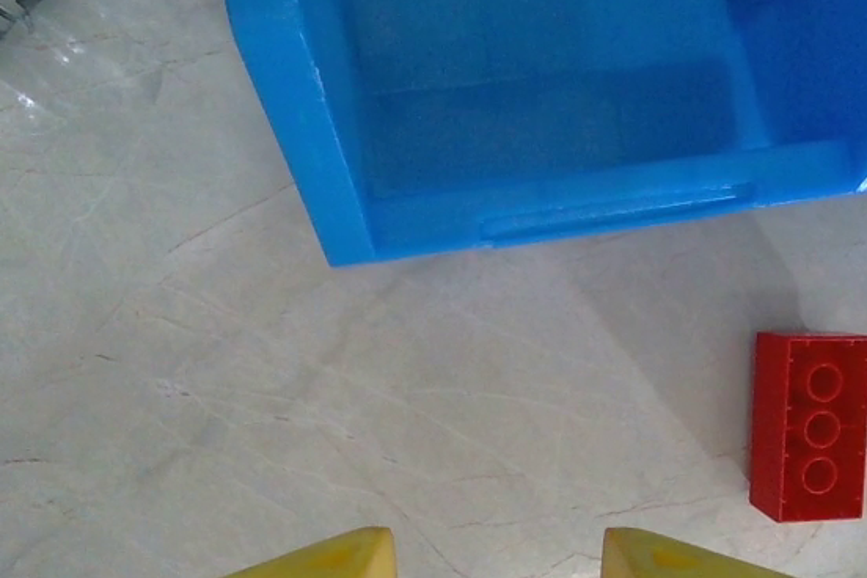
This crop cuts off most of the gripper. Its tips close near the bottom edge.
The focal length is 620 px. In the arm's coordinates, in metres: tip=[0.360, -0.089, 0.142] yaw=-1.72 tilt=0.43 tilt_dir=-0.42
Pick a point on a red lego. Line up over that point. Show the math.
Red lego: pixel (811, 424)
Going straight down, the gripper lands at: (451, 416)
Error right in the picture ≈ 0.121 m
Error up in the picture ≈ -0.003 m
Picture right, in the arm's axes = (cos(yaw), sin(yaw)) = (cos(-1.72), sin(-1.72)) = (-0.149, -0.989)
Picture up, in the arm's axes = (-sin(yaw), cos(yaw)) = (0.989, -0.149)
Move = error right × picture right + error up × picture up = 0.121 × (-0.149, -0.989) + (-0.003) × (0.989, -0.149) = (-0.021, -0.119) m
Target = tip + move = (0.360, -0.089) + (-0.021, -0.119) = (0.339, -0.208) m
Distance to move = √((-0.021)² + (-0.119)²) = 0.121 m
Already lined up (within 0.02 m)? 0.121 ≥ 0.02, so no
